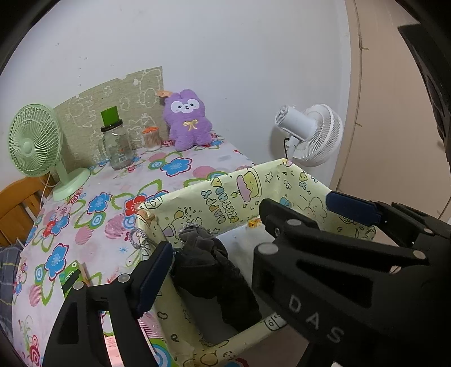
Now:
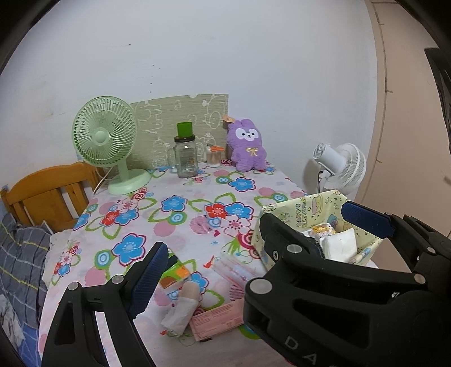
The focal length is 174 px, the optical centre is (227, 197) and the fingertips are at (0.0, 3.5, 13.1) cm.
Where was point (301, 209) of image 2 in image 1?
[217, 197]
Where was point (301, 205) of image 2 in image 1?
[213, 192]
